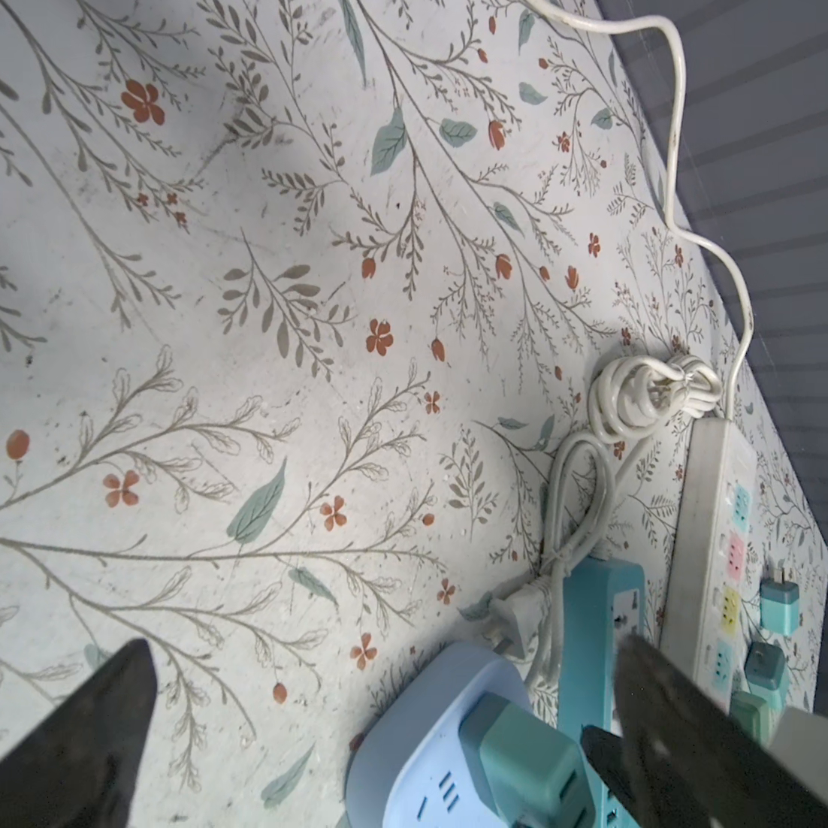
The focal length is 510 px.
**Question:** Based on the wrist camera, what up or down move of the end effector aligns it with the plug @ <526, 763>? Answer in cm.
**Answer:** down: 13.2

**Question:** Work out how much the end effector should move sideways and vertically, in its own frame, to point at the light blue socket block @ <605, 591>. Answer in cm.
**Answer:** right: 13.7, then down: 15.9

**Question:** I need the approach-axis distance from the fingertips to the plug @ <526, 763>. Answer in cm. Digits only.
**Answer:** 5.4

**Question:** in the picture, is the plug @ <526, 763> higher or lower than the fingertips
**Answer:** Lower

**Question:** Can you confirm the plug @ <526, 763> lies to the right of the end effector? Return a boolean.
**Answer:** True

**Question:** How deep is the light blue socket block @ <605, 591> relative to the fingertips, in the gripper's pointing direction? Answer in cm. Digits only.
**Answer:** 15.7

